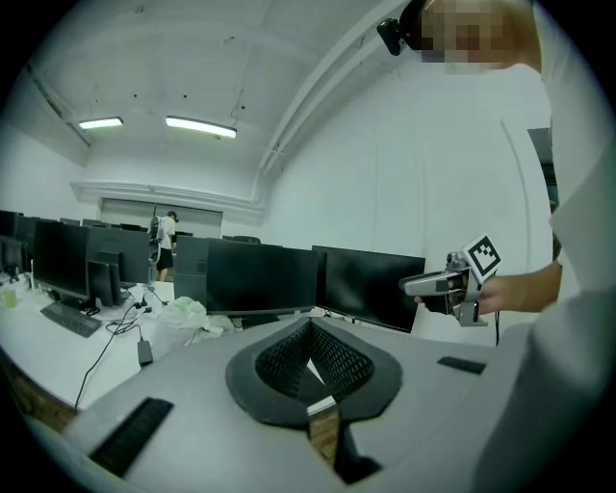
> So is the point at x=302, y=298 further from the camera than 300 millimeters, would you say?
yes
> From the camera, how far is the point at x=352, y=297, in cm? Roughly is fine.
74
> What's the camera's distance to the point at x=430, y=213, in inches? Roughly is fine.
23
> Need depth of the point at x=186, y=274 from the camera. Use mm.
573
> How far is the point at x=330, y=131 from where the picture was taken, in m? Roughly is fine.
1.44
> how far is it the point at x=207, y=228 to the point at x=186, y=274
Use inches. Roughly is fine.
122
